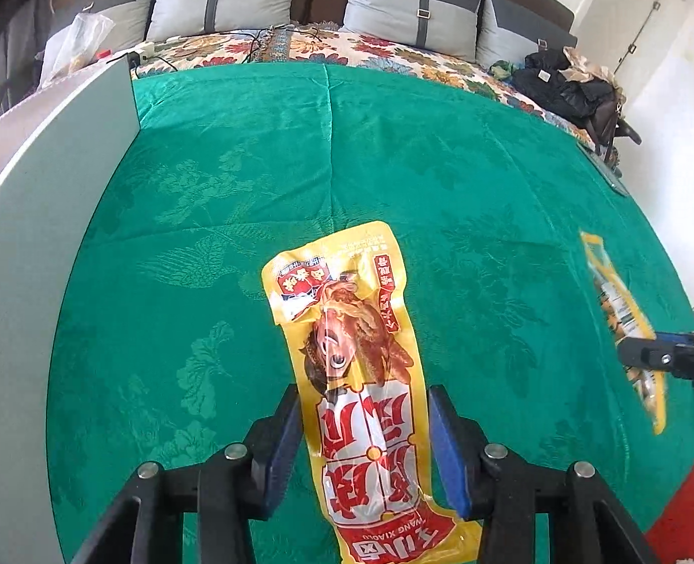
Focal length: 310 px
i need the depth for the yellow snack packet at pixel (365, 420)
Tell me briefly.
Close to 100 millimetres.
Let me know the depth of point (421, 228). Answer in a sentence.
I'd estimate 234 millimetres.
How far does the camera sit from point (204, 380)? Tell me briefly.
Somewhere near 147 millimetres.
